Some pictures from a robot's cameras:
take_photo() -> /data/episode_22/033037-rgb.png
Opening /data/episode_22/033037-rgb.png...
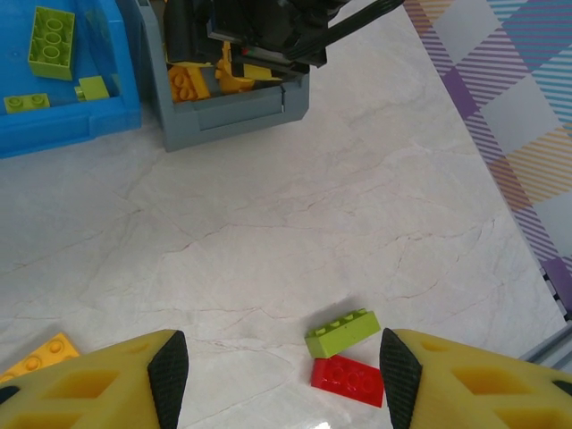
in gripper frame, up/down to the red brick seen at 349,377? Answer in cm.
Moving 19.5 centimeters down aligns it.
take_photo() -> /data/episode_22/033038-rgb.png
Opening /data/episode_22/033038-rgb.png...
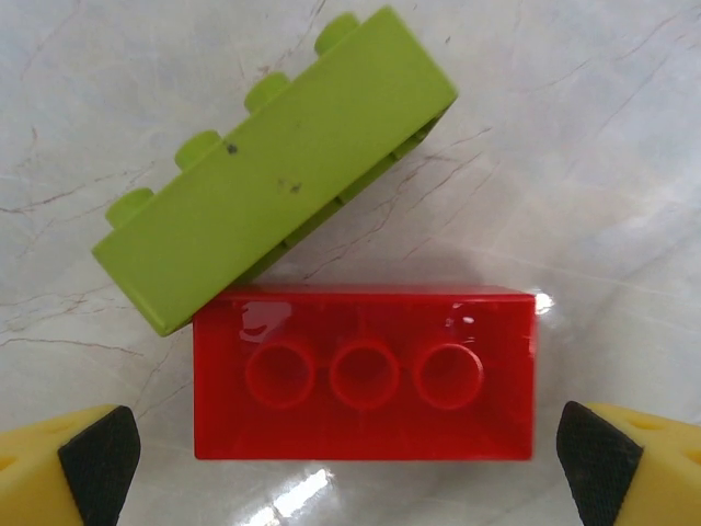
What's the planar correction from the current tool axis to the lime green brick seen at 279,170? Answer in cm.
The move is 1.1 centimeters left and 5.6 centimeters up.
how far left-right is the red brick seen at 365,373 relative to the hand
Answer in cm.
Best guess: 0.3 centimeters right.
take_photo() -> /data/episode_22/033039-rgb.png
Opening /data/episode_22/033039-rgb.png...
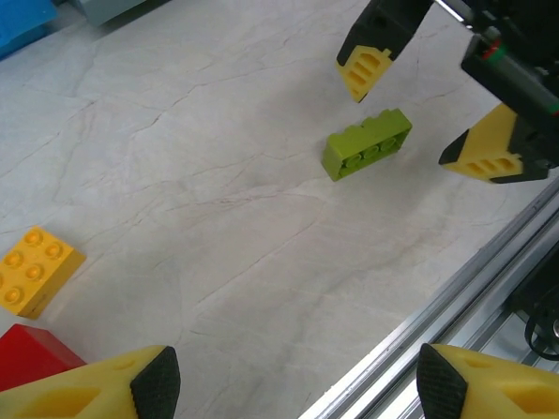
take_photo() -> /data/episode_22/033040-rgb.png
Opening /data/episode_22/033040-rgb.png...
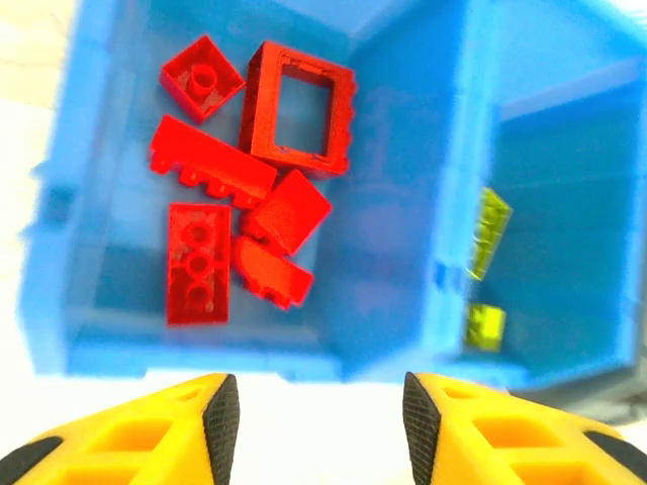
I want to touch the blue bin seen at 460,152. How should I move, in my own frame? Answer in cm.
It's 6.1 centimeters right, 3.3 centimeters up and 10.3 centimeters forward.
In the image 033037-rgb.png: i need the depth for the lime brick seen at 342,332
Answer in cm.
Approximately 31.4 centimeters.
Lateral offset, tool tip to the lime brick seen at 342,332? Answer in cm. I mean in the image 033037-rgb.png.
Should be 5.5 centimeters right.
